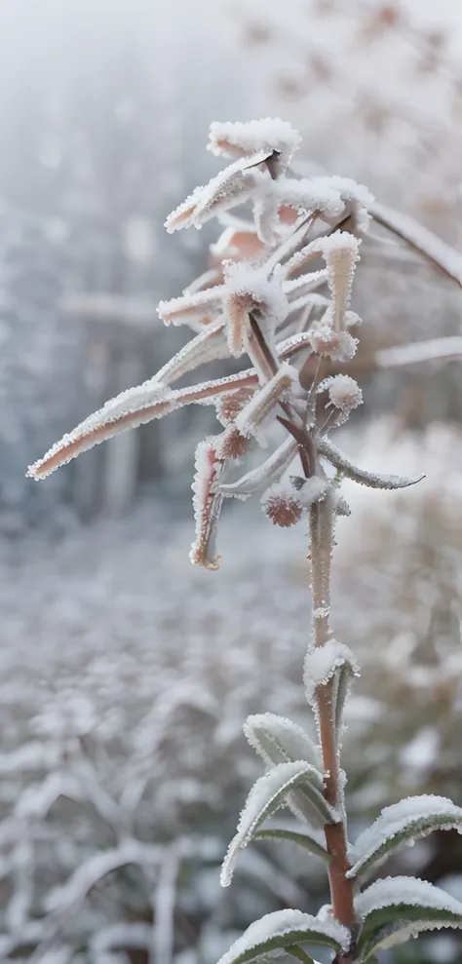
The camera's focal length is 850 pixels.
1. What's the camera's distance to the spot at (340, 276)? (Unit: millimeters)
176 millimeters
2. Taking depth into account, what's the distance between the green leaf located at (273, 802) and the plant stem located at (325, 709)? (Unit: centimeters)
2.6 centimeters
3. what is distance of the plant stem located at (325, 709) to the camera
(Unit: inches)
7.5 inches
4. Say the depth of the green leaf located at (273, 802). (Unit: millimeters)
172 millimeters
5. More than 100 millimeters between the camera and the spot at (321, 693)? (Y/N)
Y
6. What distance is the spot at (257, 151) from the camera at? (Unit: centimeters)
18.2 centimeters
